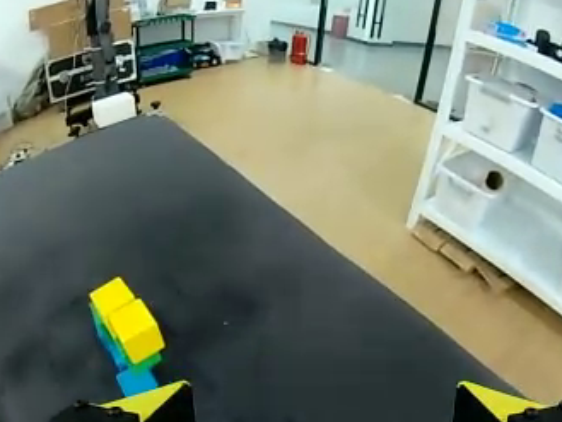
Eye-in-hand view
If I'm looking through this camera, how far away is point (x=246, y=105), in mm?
2864 mm.
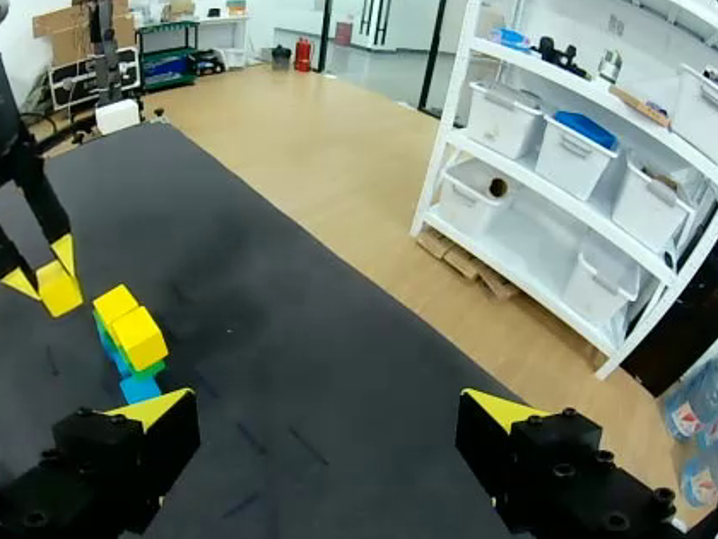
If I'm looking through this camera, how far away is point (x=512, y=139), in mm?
1197 mm.
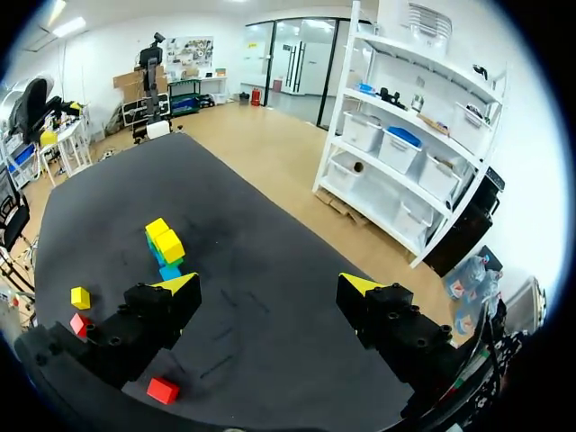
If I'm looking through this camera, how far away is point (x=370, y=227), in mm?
1454 mm.
